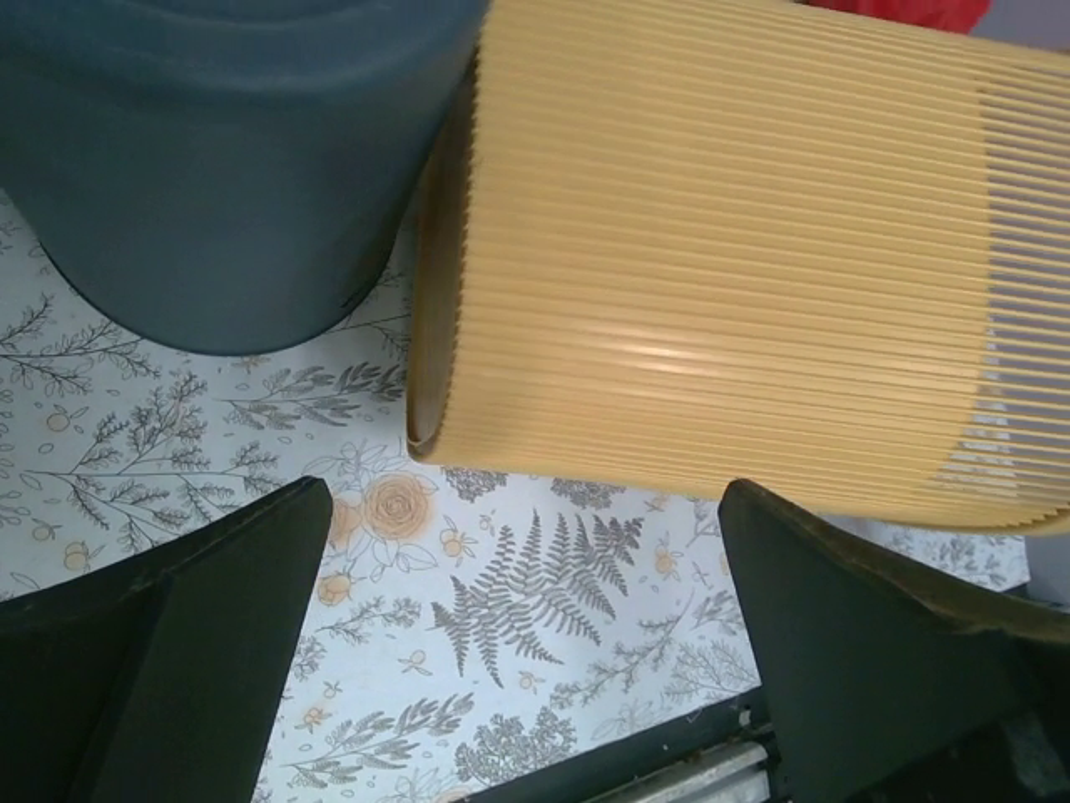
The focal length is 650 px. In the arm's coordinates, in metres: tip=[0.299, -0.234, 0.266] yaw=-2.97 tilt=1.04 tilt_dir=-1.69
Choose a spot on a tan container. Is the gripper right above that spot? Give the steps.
Tan container: at (741, 238)
Going straight down, the gripper lands at: (340, 480)
Offset right in the picture ≈ 0.095 m
Offset up in the picture ≈ 0.085 m
Picture right, in the arm's axes = (cos(yaw), sin(yaw)) = (cos(-2.97), sin(-2.97)) = (-0.985, -0.171)
Picture up, in the arm's axes = (-sin(yaw), cos(yaw)) = (0.171, -0.985)
Move = offset right * picture right + offset up * picture up = 0.095 * (-0.985, -0.171) + 0.085 * (0.171, -0.985) = (-0.079, -0.100) m
New position = tip + move = (0.299, -0.234) + (-0.079, -0.100) = (0.220, -0.334) m
Length of the move = sqrt((-0.079)^2 + (-0.100)^2) = 0.127 m
Lined up (within 0.02 m)? 0.127 >= 0.02, so no
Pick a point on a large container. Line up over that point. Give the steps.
Large container: at (213, 158)
Going straight down, the gripper lands at: (340, 480)
Offset right in the picture ≈ -0.068 m
Offset up in the picture ≈ 0.083 m
Picture right, in the arm's axes = (cos(yaw), sin(yaw)) = (cos(-2.97), sin(-2.97)) = (-0.985, -0.171)
Picture up, in the arm's axes = (-sin(yaw), cos(yaw)) = (0.171, -0.985)
Move = offset right * picture right + offset up * picture up = -0.068 * (-0.985, -0.171) + 0.083 * (0.171, -0.985) = (0.081, -0.070) m
New position = tip + move = (0.299, -0.234) + (0.081, -0.070) = (0.380, -0.304) m
Length of the move = sqrt(0.081^2 + (-0.070)^2) = 0.107 m
Already lined up (within 0.02 m)? 0.107 >= 0.02, so no
